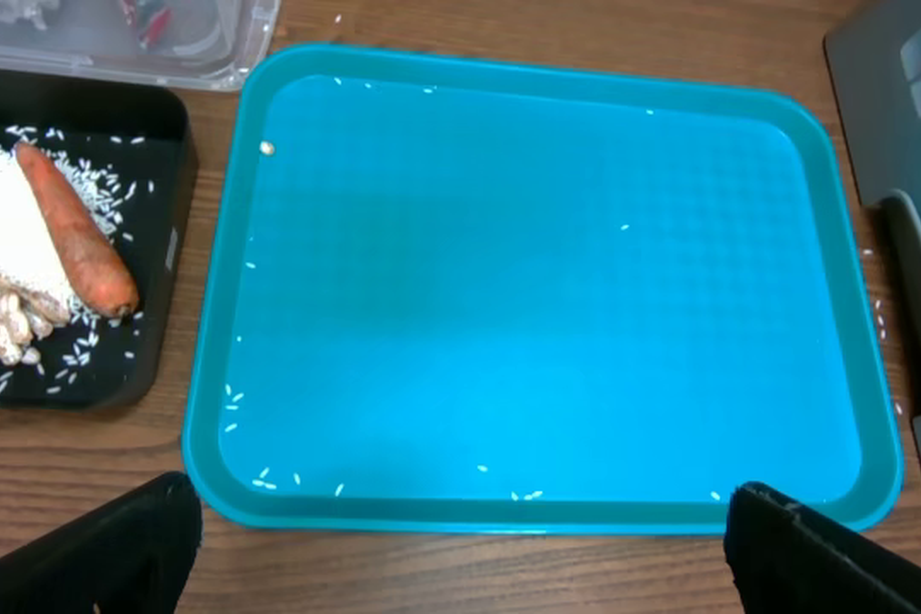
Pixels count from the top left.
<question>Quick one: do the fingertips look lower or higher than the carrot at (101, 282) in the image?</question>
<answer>lower</answer>
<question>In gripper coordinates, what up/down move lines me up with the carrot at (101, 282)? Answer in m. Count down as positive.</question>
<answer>0.045</answer>
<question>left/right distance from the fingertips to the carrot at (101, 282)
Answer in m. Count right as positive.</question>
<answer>-0.195</answer>
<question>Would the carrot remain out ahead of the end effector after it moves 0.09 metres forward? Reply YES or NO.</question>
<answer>YES</answer>
